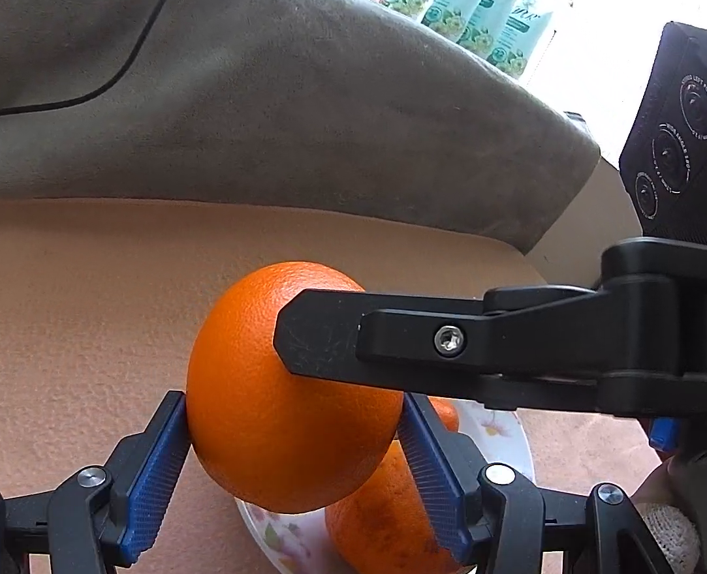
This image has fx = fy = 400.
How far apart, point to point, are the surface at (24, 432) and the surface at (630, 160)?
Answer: About 289 mm apart.
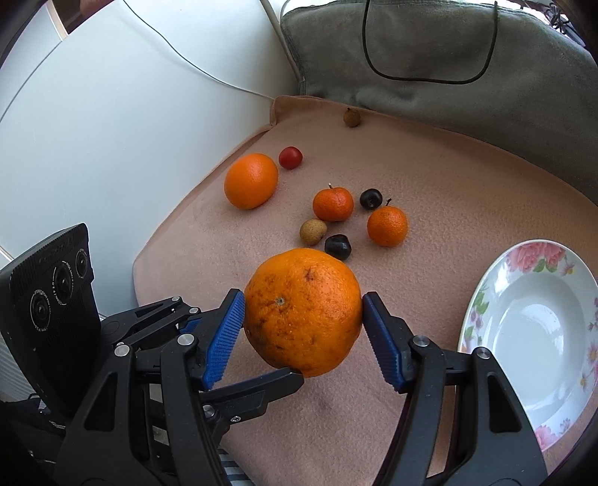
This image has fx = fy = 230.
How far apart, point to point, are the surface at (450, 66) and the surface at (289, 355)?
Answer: About 307 mm apart.
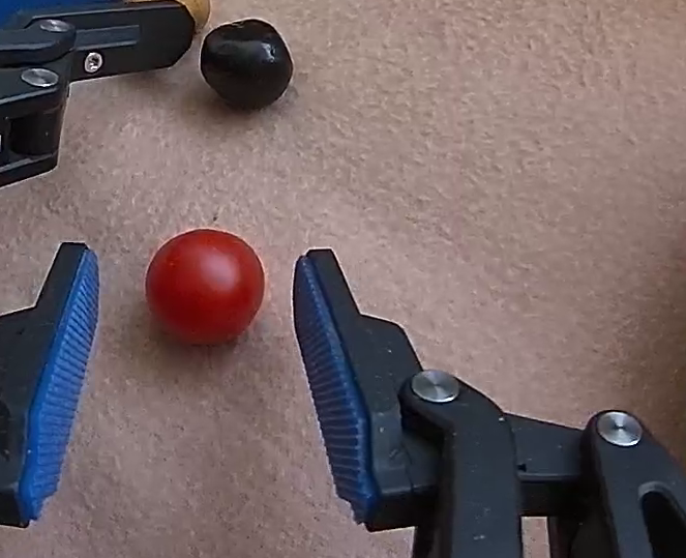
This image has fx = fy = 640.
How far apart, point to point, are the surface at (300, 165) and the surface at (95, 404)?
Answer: About 77 mm apart.
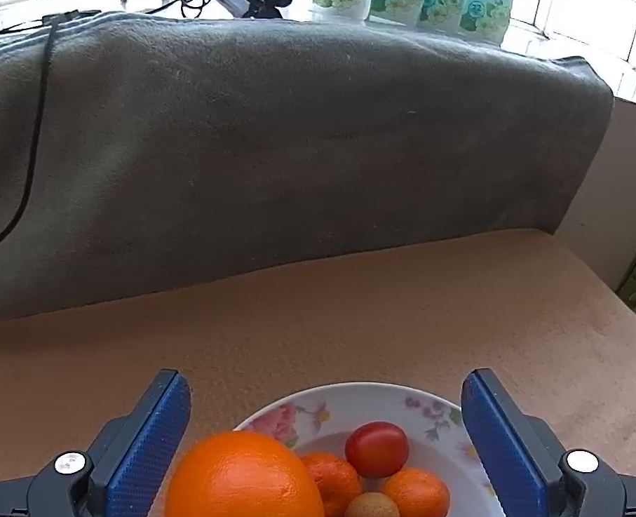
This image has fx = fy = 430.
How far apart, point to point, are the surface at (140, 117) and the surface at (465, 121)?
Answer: About 231 mm apart.
